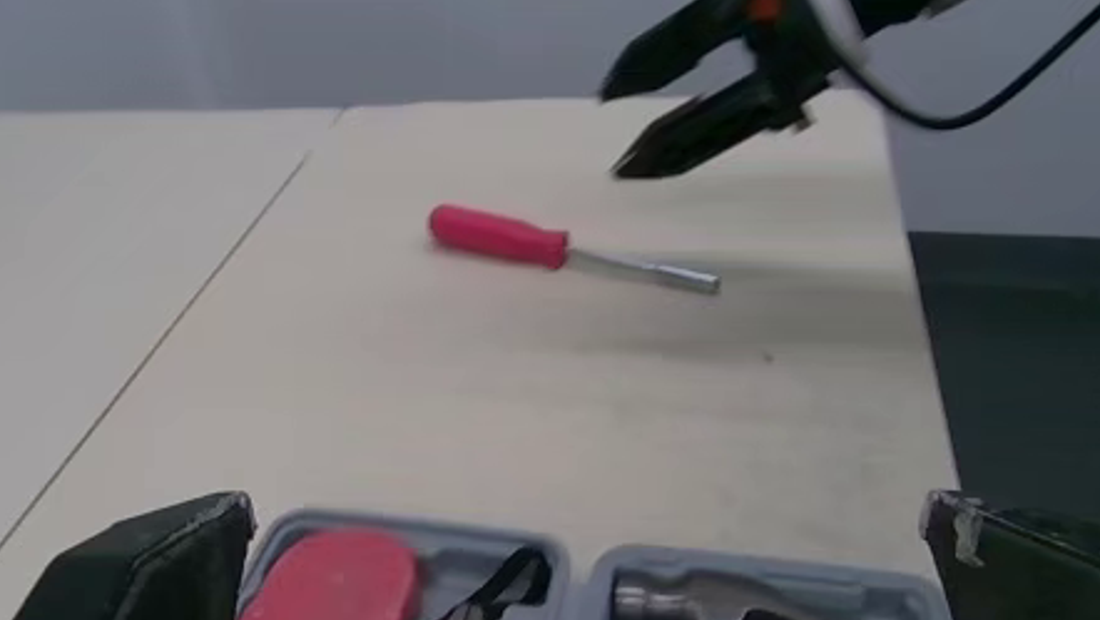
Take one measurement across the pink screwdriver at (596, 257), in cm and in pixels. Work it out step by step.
True size ≈ 16.3 cm
Opposite edges: (428, 221), (720, 284)
Size in pixels = √((720 − 428)² + (284 − 221)²) = 299 px
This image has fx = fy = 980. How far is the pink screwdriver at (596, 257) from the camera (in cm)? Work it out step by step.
Distance = focal length × true size ÷ size in pixels = 980 × 16.3 ÷ 299 = 53.4 cm
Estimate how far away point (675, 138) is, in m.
0.439
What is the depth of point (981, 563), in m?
0.091
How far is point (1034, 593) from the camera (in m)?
0.082
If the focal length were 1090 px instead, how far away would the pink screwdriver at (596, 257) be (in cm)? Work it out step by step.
Distance = focal length × true size ÷ size in pixels = 1090 × 16.3 ÷ 299 = 59.4 cm
